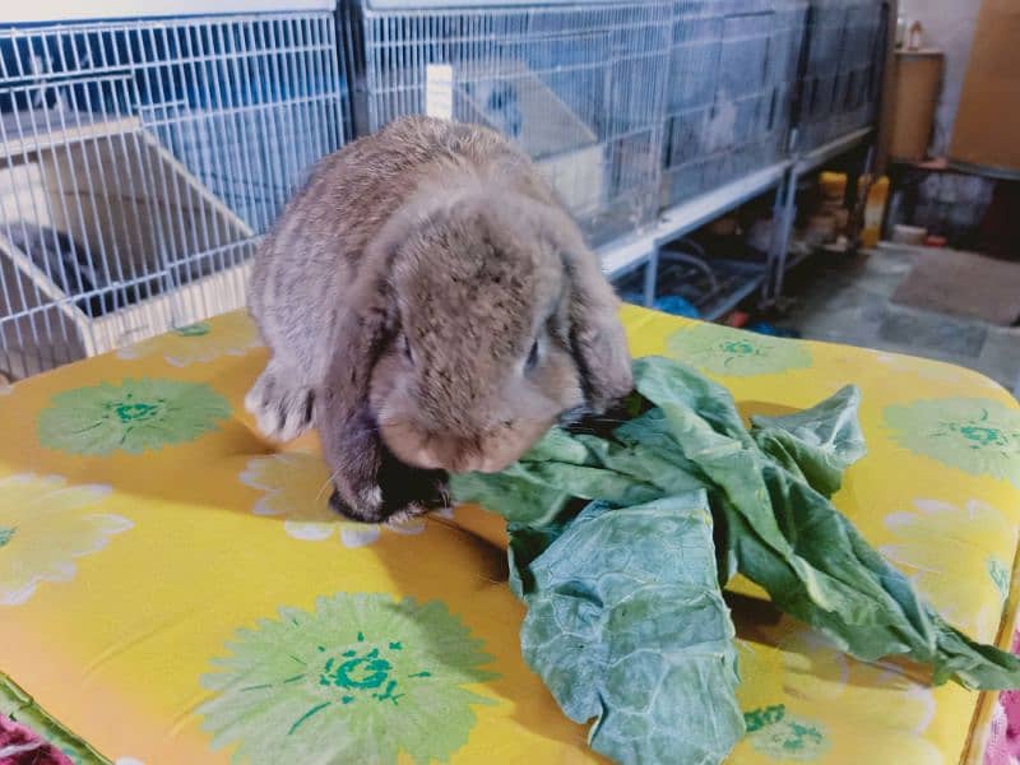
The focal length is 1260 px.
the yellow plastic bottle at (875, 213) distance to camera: 387 centimetres
